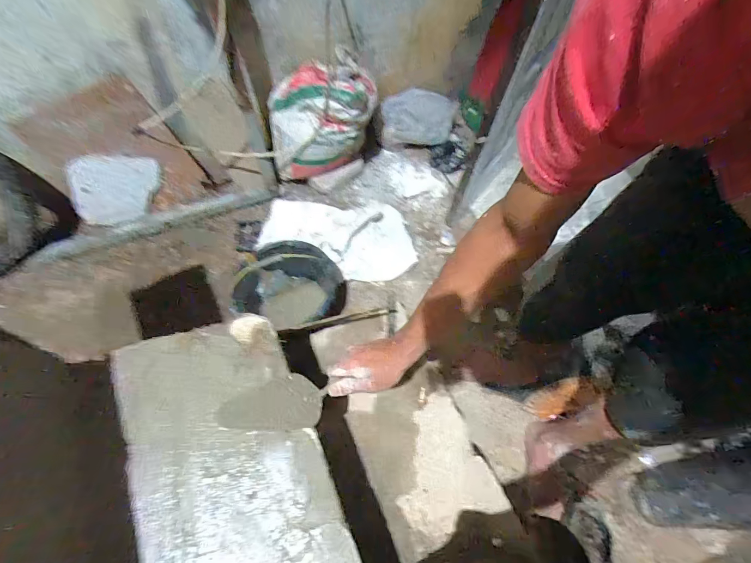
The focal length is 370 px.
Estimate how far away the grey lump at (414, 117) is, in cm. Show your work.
Edges: (380, 113), (457, 113)
Physical span ≈ 30.2 cm
Span in the image = 457 − 380 = 77 px
Depth = focal length × physical span ÷ span in the image = 370 × 30.2 ÷ 77 = 145.1 cm
